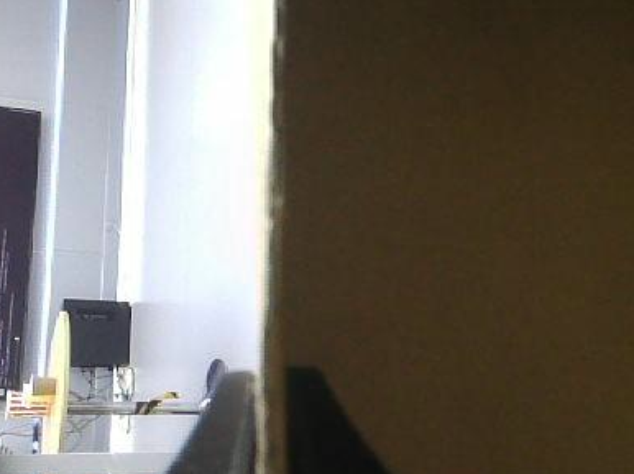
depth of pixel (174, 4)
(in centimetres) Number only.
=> 434.4
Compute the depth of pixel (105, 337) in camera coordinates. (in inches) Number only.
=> 186.9
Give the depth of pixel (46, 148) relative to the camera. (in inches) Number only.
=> 187.8
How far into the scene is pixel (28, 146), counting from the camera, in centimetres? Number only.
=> 470.1
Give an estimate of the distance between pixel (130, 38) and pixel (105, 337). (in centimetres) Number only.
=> 191.1
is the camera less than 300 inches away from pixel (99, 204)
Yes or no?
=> Yes.
